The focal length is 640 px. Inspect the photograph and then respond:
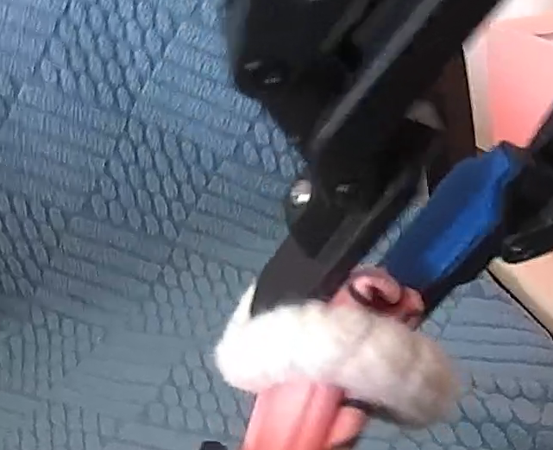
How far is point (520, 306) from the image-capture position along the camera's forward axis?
0.353m

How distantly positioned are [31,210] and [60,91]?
0.227 feet

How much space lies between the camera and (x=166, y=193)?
1.226ft

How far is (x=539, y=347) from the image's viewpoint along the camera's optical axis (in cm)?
29.5

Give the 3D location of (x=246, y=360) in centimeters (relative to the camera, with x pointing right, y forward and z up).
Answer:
(-0.6, 12.8, -2.7)

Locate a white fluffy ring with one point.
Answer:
(340,362)

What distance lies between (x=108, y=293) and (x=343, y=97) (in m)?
0.301

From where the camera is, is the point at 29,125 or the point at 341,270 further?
the point at 29,125

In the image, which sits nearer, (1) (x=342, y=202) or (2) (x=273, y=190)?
(1) (x=342, y=202)

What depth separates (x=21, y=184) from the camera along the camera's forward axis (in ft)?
1.116

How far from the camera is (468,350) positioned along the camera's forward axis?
30.2 centimetres

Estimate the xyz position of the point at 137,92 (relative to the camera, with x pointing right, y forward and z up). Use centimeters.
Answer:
(-7.6, 34.8, 7.5)

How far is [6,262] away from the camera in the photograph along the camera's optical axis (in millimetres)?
350

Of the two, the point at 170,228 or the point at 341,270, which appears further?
the point at 170,228

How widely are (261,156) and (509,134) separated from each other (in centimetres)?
15.0

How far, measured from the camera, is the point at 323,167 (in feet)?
0.373

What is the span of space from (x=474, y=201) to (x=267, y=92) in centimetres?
5.8

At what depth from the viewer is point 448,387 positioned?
121 millimetres
